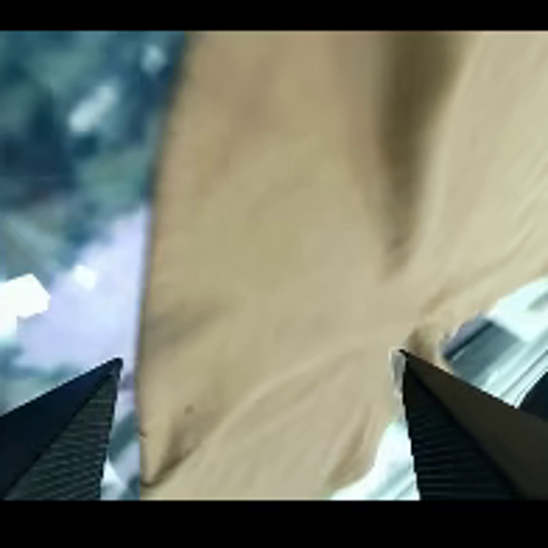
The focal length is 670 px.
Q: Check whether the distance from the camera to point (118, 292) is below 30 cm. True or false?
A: true
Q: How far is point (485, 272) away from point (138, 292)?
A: 26.2 cm
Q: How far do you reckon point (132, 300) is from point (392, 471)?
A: 36.2 cm
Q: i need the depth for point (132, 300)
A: 18.9 cm
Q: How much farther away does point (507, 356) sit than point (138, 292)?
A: 44.3 cm
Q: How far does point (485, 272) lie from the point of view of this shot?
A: 39.5 cm
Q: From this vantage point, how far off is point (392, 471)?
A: 49.8 cm
